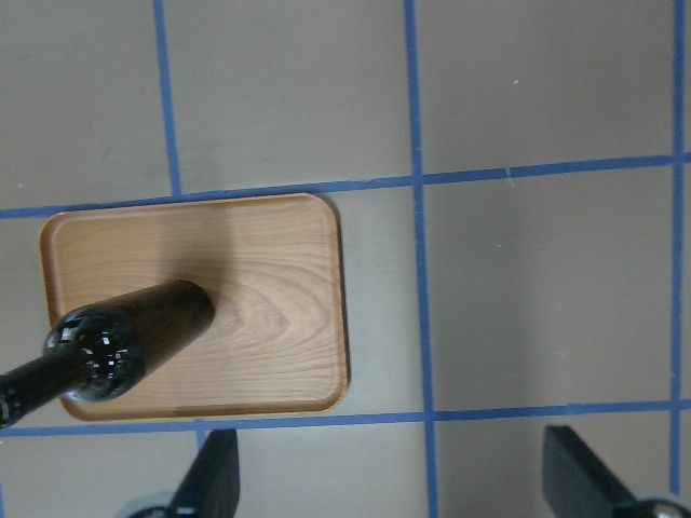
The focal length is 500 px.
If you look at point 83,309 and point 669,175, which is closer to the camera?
point 83,309

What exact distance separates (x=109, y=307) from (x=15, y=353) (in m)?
0.26

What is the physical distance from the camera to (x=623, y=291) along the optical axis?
0.48m

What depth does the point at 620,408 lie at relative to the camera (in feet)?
1.62

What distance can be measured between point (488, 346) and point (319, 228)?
0.21 metres

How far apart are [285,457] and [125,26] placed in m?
0.47

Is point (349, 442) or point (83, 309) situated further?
point (349, 442)

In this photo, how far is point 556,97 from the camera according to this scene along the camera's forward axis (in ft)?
1.53

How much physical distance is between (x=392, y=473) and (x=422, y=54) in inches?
16.57

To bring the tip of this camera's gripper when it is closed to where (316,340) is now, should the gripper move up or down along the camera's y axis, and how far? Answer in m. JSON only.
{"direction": "down", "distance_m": 0.026}

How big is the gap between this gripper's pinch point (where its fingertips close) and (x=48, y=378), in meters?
0.24

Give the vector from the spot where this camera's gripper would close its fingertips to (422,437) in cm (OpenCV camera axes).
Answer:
(6.3, 12.6, 35.3)

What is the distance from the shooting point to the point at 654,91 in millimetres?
460

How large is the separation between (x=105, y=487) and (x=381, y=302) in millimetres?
370

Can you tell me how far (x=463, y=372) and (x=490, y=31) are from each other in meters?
0.33

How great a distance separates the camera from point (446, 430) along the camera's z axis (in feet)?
1.68

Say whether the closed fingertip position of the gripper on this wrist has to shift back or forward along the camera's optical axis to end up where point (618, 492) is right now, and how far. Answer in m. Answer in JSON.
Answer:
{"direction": "back", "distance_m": 0.048}

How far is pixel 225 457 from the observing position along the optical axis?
0.13 m

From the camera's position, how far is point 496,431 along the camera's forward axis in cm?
50.7

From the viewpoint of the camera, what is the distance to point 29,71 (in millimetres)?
503

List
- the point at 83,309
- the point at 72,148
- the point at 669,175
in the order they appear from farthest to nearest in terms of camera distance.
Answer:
the point at 72,148 > the point at 669,175 > the point at 83,309

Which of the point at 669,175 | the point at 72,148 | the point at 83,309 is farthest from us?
the point at 72,148

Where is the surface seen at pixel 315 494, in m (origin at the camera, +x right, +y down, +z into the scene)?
(-0.037, 0.251, 0.530)

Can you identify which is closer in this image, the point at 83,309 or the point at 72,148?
the point at 83,309

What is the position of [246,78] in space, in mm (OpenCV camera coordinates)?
(-101, -176, 487)

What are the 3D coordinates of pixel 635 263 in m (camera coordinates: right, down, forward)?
(0.274, 0.006, 0.479)

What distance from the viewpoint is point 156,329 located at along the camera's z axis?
396 millimetres
